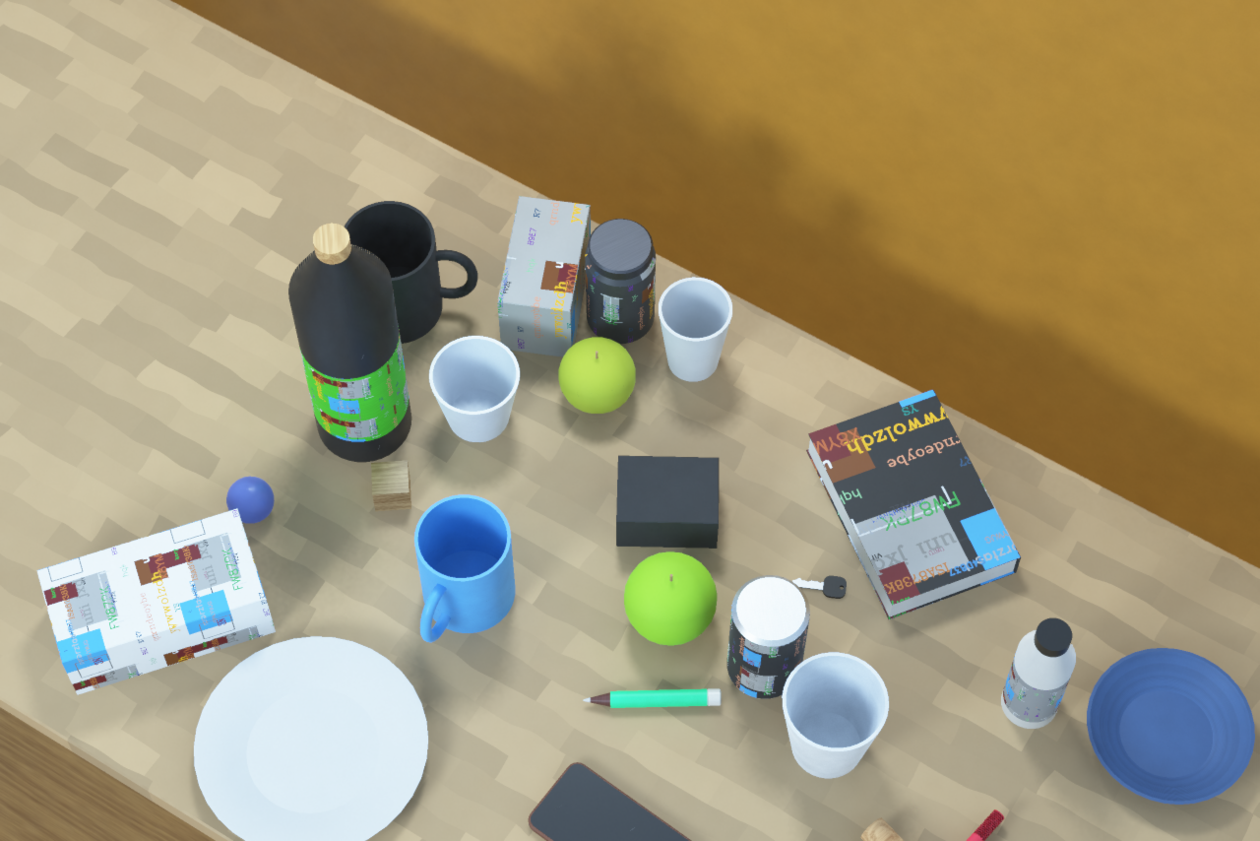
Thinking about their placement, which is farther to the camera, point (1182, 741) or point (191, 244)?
point (191, 244)

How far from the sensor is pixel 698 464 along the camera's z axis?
229.6 centimetres

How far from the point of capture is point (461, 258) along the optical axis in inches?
92.52

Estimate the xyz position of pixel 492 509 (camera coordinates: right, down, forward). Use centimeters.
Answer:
(-11.9, 7.7, 221.4)

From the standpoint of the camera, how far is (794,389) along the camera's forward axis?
7.847ft

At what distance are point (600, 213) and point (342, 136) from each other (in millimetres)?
374

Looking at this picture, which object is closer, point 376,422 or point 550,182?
point 376,422

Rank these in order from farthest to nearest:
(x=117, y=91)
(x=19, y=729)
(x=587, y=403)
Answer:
(x=19, y=729) > (x=117, y=91) > (x=587, y=403)

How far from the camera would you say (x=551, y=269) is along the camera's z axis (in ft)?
7.719

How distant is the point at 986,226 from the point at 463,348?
0.507m

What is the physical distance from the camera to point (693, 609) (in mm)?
2212

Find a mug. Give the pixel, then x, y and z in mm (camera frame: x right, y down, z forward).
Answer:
(464, 551), at (-149, 118, 2306)

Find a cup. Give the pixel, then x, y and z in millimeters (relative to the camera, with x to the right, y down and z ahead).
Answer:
(694, 326), at (60, -88, 2397)

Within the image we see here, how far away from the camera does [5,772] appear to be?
124.33 inches

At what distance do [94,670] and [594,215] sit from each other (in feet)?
2.807

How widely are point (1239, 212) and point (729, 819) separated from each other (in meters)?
0.677

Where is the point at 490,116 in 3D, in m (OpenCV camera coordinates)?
(-0.150, -0.328, 2.765)

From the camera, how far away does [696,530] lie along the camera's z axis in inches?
89.77

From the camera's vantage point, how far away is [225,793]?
2.185m
